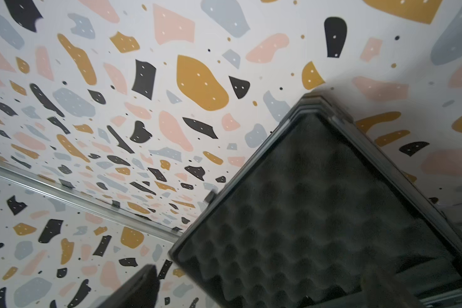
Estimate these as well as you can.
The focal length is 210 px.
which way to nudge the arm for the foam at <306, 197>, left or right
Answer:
Right.
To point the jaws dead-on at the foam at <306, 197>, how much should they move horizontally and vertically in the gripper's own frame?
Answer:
Right by 45 millimetres; down by 47 millimetres.
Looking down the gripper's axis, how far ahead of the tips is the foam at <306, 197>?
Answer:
Approx. 117 millimetres.
